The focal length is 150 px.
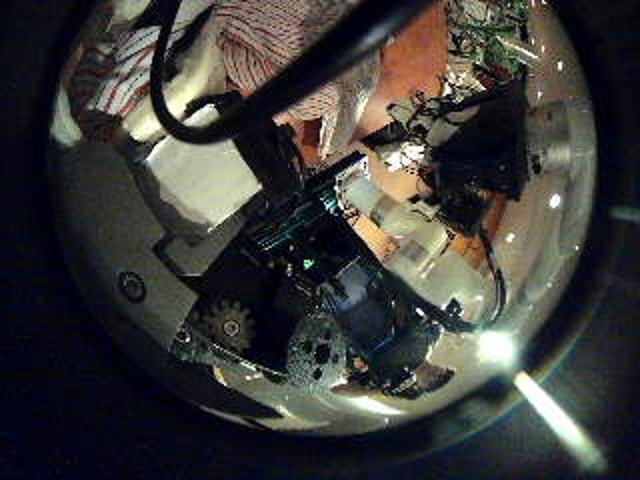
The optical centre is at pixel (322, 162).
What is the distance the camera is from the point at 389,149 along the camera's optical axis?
753 millimetres

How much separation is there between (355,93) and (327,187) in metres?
0.267

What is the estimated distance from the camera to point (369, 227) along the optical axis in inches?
109.05

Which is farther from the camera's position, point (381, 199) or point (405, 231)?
point (381, 199)

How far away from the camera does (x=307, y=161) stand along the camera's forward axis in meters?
0.282

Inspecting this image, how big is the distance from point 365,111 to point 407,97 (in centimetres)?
17.1

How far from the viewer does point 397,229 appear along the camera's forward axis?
1.066ft

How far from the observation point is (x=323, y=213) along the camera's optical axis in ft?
1.564

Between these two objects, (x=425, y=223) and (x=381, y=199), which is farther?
(x=381, y=199)

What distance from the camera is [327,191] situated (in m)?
0.438

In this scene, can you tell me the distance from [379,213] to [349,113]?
260mm

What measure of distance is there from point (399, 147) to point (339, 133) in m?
0.561

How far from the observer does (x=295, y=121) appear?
0.233 meters

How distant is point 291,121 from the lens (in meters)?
0.228

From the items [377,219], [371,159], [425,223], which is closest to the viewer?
[425,223]

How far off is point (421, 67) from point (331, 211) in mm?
534

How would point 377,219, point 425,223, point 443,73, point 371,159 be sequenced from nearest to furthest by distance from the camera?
point 425,223, point 377,219, point 443,73, point 371,159

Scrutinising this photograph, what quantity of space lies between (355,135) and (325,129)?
0.087 metres

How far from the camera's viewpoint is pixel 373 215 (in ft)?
1.245

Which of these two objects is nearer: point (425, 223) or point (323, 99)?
point (323, 99)

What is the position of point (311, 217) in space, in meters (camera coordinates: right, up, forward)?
(-0.035, -0.171, 0.454)

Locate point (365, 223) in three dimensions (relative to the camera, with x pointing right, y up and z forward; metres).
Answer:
(0.771, -1.107, 2.574)

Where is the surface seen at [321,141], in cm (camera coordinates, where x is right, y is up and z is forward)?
(-0.3, 3.8, 27.3)
